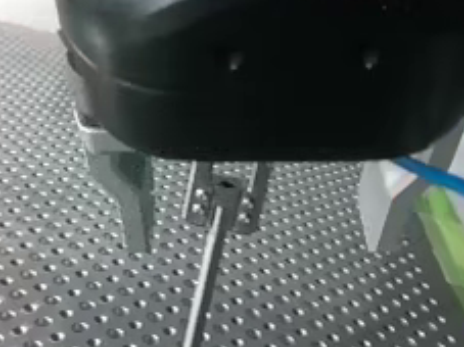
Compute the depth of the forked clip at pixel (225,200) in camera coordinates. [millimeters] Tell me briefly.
255 mm, roughly.
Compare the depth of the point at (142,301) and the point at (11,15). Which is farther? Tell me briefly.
The point at (11,15) is further away.
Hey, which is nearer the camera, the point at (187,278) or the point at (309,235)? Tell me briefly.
It looks like the point at (187,278) is nearer.
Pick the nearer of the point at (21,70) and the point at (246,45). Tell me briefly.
The point at (246,45) is closest.
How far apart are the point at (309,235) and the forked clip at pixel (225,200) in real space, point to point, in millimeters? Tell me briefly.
The distance is about 246 mm.
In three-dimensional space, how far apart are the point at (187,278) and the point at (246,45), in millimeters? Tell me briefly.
Straight line: 335 mm.
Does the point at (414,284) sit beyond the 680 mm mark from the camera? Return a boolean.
false
